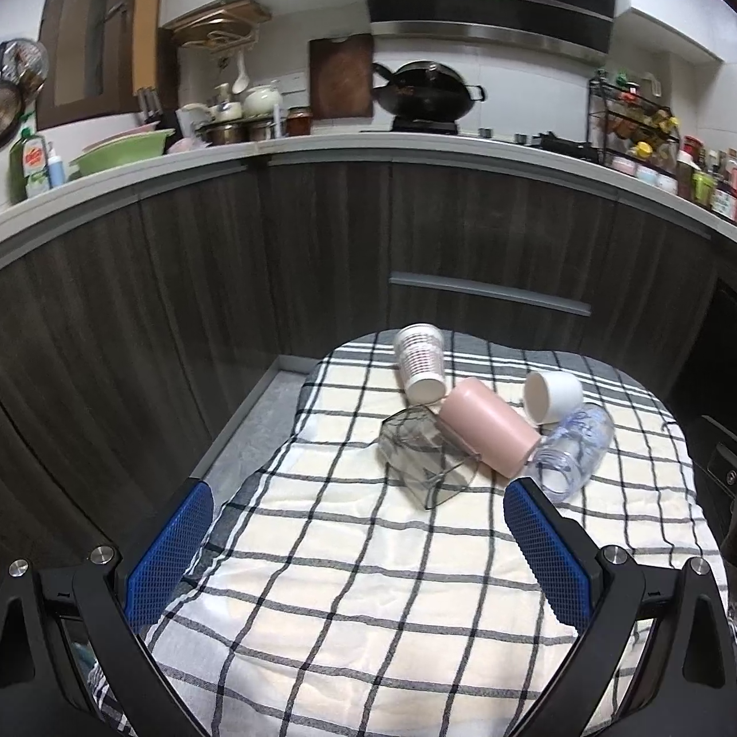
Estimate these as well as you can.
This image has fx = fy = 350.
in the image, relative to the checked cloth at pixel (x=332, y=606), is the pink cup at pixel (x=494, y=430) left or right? Right
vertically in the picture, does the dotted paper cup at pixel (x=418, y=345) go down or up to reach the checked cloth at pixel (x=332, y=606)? Down
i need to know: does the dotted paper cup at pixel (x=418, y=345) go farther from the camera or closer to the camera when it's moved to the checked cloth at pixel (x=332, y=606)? Closer
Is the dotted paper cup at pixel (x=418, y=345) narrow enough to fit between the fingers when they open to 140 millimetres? Yes
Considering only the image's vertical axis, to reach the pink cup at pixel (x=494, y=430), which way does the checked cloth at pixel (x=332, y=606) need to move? Up
